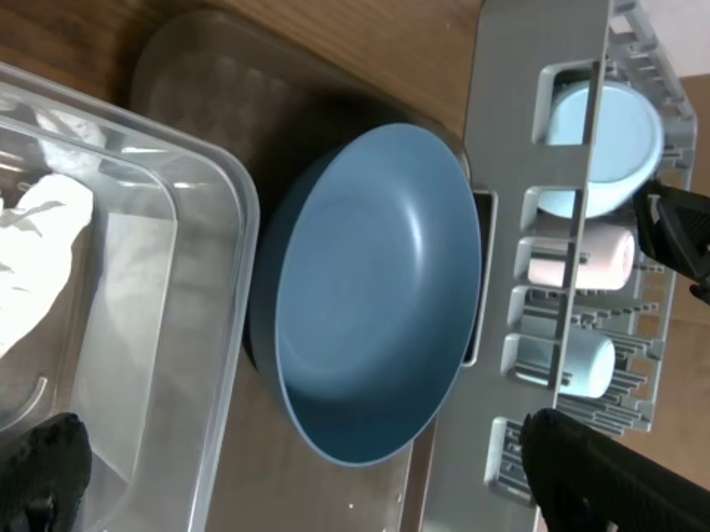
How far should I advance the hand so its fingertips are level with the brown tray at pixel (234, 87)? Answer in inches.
7.5 in.
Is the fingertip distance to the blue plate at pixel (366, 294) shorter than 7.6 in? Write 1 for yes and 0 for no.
0
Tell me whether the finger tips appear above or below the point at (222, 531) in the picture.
The finger tips appear above the point at (222, 531) in the picture.
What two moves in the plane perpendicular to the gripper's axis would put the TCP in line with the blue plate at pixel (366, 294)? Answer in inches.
It's 1.8 in to the right and 3.7 in down.
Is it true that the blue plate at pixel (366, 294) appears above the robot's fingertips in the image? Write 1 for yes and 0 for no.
1.
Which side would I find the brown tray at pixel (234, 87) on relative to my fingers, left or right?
Easy: left.
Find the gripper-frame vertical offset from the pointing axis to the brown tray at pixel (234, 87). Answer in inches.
In the end effector's frame, the vertical correction needed to align with the brown tray at pixel (234, 87) is 1.8 in up.
